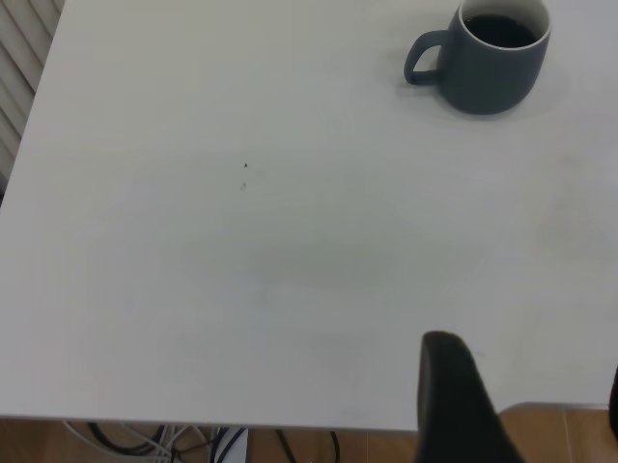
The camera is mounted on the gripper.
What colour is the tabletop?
White
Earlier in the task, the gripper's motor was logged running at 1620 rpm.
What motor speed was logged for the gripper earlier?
The gripper's motor was logged at 1620 rpm.
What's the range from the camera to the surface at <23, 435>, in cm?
111.6 centimetres
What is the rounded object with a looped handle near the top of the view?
A mug
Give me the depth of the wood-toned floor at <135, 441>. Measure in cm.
110.1 centimetres
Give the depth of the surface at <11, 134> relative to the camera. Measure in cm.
71.6 centimetres
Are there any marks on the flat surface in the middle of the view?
Yes, there are a few tiny dark specks on the otherwise plain surface.
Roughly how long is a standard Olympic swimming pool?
50 metres
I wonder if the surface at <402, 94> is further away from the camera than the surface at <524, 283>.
yes
